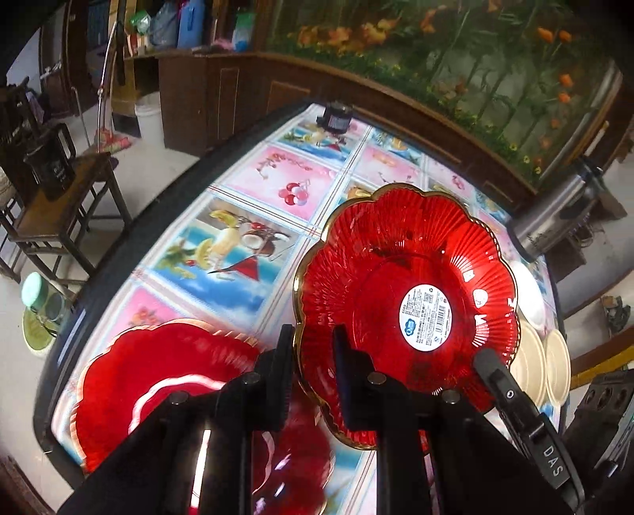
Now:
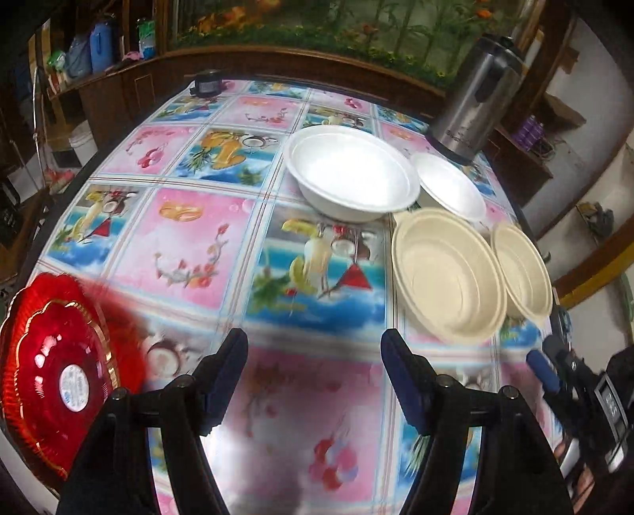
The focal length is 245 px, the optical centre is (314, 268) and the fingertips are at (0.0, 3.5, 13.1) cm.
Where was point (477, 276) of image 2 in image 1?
[529, 367]
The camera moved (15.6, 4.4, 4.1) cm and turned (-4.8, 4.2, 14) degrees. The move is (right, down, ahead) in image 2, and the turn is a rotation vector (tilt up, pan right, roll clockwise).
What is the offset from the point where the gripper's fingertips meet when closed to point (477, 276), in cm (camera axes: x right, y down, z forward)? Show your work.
In image 1: (529, 367)
Lens distortion: too large to triangulate
Estimated depth ≈ 23.3 cm
Right of the camera ≈ 18.6 cm
Down from the camera ≈ 0.9 cm
From the fingertips = (right, down, depth) − fingertips = (18.6, 0.9, 23.3) − (0.0, 3.5, 13.1) = (18.6, -2.6, 10.2) cm
Is that point where the fingertips would close? no
